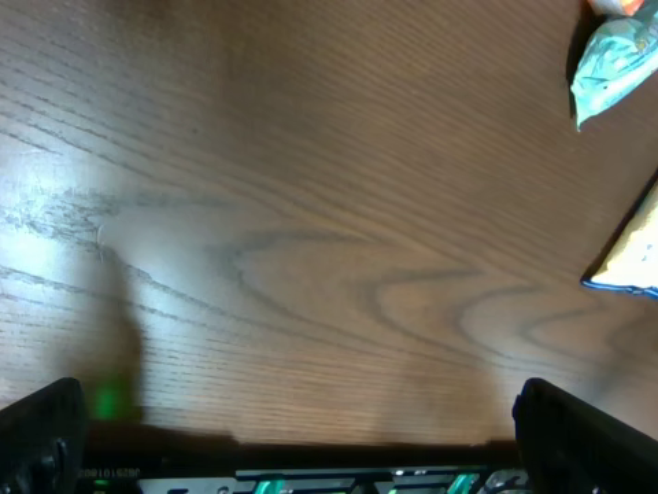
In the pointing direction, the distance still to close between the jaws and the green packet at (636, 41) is 22.8 centimeters.
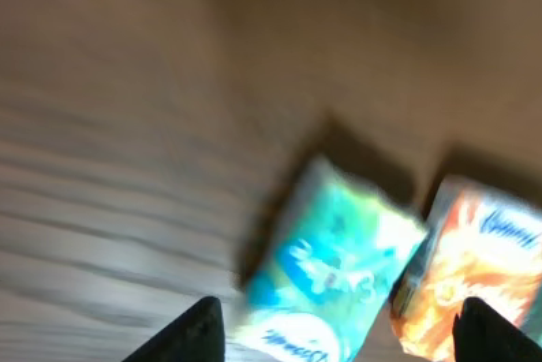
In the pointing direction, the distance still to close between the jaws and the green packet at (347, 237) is 6.8 centimeters.
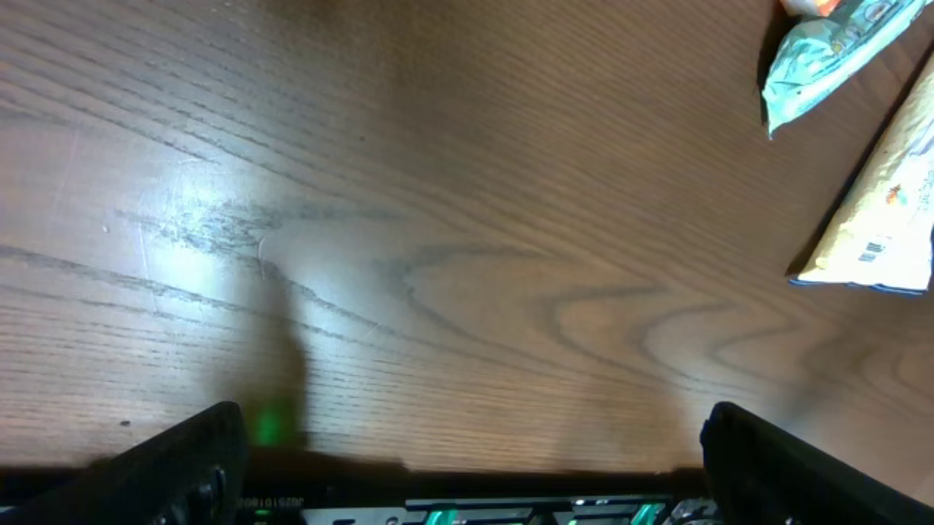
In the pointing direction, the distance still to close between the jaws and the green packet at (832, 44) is 22.9 centimeters.
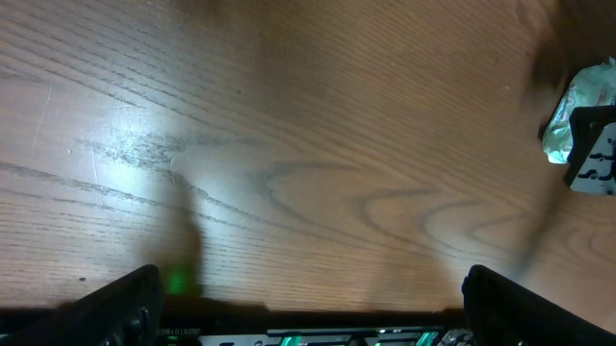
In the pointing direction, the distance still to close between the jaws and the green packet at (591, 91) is 27.6 centimeters.
